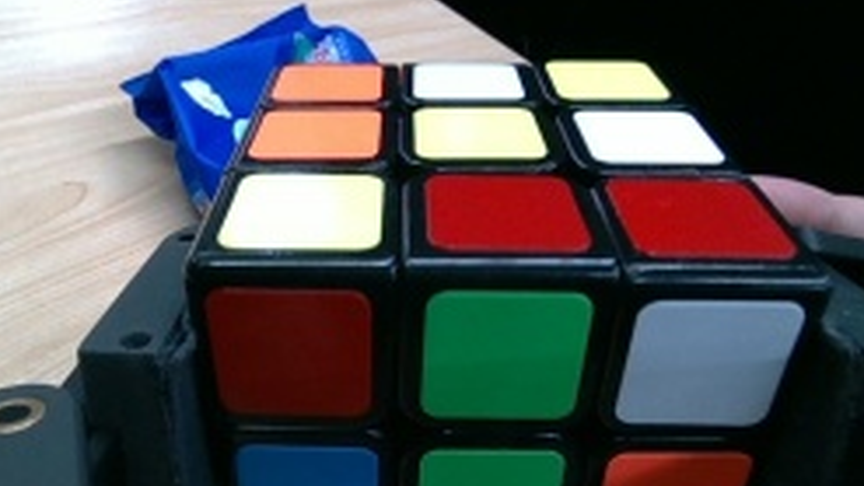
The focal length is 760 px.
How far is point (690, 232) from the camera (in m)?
0.076
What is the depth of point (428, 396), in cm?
8.0
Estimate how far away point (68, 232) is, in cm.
28.3
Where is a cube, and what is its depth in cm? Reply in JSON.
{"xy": [491, 365], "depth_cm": 7.8}
